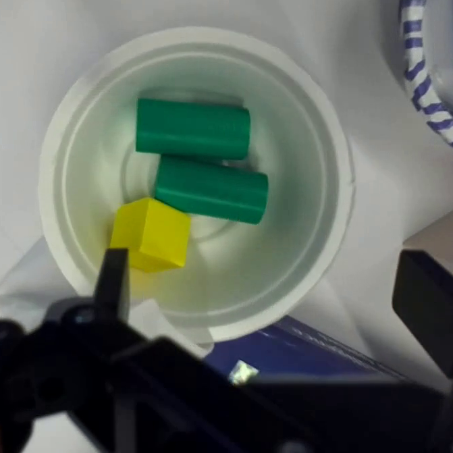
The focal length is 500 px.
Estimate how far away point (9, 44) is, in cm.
27.7
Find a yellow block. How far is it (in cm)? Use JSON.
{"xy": [152, 236], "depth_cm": 25.6}
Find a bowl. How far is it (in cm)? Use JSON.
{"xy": [296, 132], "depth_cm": 26.6}
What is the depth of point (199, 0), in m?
0.283
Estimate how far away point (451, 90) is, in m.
0.302
